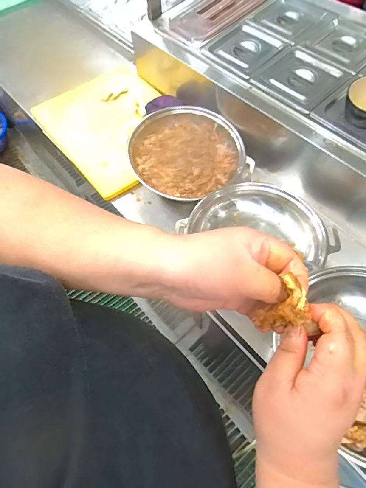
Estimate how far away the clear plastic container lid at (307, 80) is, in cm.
77.8
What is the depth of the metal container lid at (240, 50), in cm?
83.9
